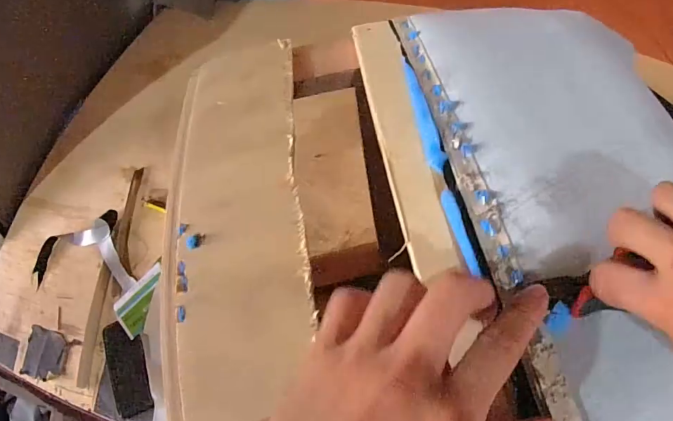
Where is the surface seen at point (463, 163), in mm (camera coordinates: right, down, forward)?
(76, -29, 251)

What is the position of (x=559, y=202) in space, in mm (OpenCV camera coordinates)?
(122, -7, 217)

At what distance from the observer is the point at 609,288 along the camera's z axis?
154 millimetres

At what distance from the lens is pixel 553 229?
21.0cm

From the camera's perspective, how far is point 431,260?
0.223 m

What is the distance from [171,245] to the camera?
262mm

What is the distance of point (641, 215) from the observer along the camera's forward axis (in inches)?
6.22

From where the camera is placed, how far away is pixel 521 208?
0.224 meters

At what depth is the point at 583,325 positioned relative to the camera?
0.570ft

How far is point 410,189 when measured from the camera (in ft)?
0.834

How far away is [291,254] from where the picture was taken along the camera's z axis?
23.9 cm
